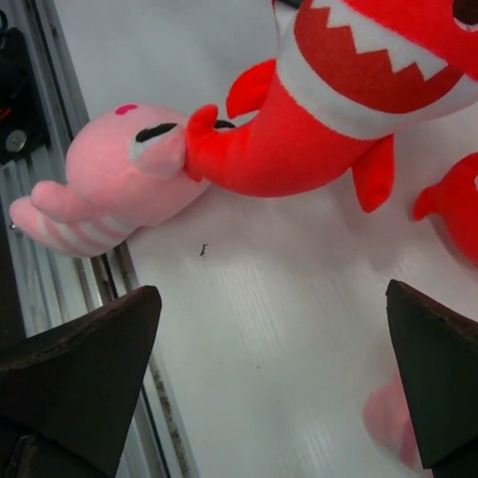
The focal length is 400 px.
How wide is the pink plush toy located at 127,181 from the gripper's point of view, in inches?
3.4 inches
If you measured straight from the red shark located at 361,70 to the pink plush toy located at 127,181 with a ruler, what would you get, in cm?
17.6 centimetres
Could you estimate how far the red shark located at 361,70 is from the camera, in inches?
6.7 inches
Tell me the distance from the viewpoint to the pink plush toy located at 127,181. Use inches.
10.6 inches
